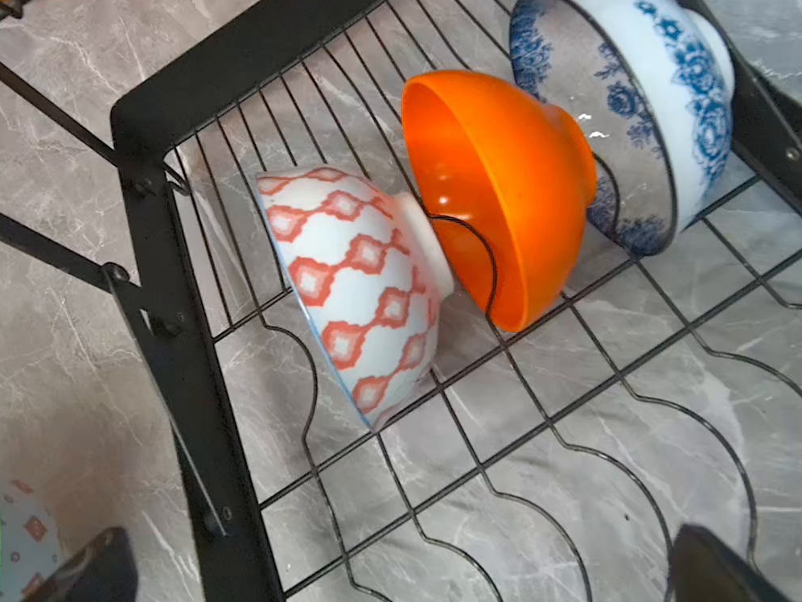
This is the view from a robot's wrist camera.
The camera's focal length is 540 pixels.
<question>What is the separation between the fingertips and the white-blue floral bowl at <615, 53>? Use a full sentence.</question>
<answer>The gap from the gripper tips to the white-blue floral bowl at <615, 53> is around 16.0 cm.</answer>
<question>Determine if the end effector, advanced 4 cm along its pointing direction, would still be short of the dish rack at <459, 559>. Write 1 for yes and 0 for no.</question>
<answer>1</answer>
<question>Forward gap along the tool axis between gripper tips and the orange bowl at <503, 161>? Use a full sentence.</question>
<answer>In the gripper's forward direction, the gap from the tips to the orange bowl at <503, 161> measures 12.0 cm.</answer>
<question>left or right of the gripper, the orange bowl at <503, 161>? Use a full sentence.</question>
<answer>The orange bowl at <503, 161> lies to the gripper's right.</answer>
<question>Shift the hand to face the dish rack at <459, 559>: how much over and up or down? Use a full sentence.</question>
<answer>The alignment correction needed for the dish rack at <459, 559> in the gripper's frame is 2.8 cm to the right and 14.0 cm down.</answer>
<question>To have my jaws aim straight at the orange bowl at <503, 161>, which way in my camera view: up or down? Use a full sentence.</question>
<answer>To be aimed dead at the orange bowl at <503, 161>, I should move in my camera view up.</answer>
